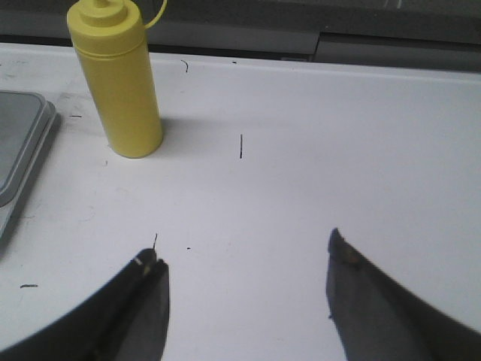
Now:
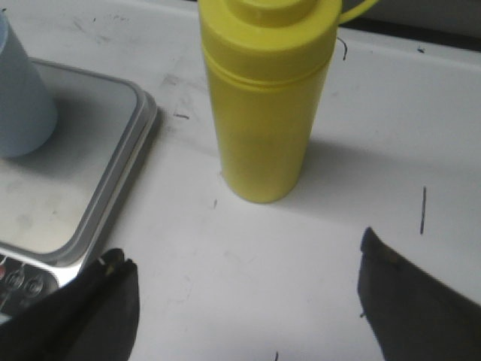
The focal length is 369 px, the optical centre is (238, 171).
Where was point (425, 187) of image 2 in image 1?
[241, 134]
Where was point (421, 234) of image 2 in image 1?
[240, 158]
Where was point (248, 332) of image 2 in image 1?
[136, 229]
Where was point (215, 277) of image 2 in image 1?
[111, 204]
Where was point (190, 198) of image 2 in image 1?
[88, 163]
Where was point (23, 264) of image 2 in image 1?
out of view
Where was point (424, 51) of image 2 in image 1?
[236, 62]
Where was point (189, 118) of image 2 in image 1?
[81, 116]
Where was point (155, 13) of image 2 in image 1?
[49, 55]
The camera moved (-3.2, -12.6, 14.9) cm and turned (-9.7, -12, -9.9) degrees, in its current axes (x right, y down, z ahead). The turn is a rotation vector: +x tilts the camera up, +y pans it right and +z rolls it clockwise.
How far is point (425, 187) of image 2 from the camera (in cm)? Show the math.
Same point in image 1: (241, 134)
Lens distortion: small
With the camera's turn undone = (241, 134) rotated by (9.7, 12, 9.9) degrees = (333, 75)
Disparity in y = 75 - 187 = -112 px
Pixels from centre = 75 - 171 = -96 px
Depth = (focal length * move down - pixels from centre * move ahead) / disparity = (369 * (-12.6) - (-96) * 14.9) / (-112) = (-4649.4 - (-1430.4)) / (-112) = -3219 / (-112) = 28.7 cm
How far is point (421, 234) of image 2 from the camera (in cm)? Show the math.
Same point in image 1: (240, 158)
Lens distortion: small
With the camera's turn undone = (240, 158) rotated by (9.7, 12, 9.9) degrees = (327, 101)
Disparity in y = 101 - 234 = -133 px
Pixels from centre = 101 - 171 = -70 px
Depth = (focal length * move down - pixels from centre * move ahead) / disparity = (369 * (-12.6) - (-70) * 14.9) / (-133) = (-4649.4 - (-1043)) / (-133) = -3606.4 / (-133) = 27.1 cm
